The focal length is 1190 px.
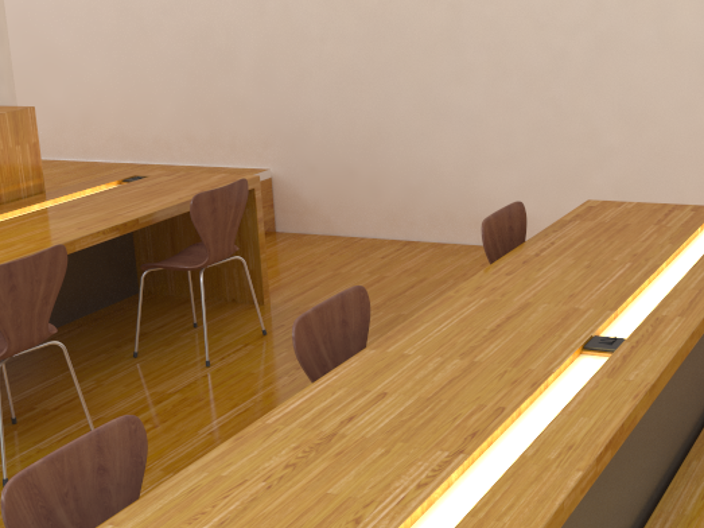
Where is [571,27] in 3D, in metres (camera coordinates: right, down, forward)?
(1.10, -1.19, 5.89)

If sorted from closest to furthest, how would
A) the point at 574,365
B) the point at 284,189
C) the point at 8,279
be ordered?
the point at 574,365
the point at 8,279
the point at 284,189

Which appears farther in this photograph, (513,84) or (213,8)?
(213,8)

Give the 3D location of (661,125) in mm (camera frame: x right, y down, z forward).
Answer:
(1534, -684, 5792)

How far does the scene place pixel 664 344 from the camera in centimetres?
293

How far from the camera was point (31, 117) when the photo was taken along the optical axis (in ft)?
17.6

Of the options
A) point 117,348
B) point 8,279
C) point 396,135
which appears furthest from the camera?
point 396,135

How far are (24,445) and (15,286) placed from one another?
2.14 feet

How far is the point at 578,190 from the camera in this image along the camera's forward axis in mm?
6100

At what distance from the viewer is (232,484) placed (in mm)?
2349

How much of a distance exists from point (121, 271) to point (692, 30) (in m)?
2.98

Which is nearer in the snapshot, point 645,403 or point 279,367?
point 645,403

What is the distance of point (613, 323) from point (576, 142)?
2997mm

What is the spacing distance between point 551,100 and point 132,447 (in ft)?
13.2

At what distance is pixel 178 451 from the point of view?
4.05m

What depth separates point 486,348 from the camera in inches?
118

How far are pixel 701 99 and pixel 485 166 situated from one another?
1.22m

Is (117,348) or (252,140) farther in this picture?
(252,140)

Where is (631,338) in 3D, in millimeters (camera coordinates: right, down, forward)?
(710, 190, 2985)

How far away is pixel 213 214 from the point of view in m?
4.81

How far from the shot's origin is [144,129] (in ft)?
24.2

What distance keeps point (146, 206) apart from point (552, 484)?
3085mm

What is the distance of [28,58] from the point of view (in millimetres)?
7668
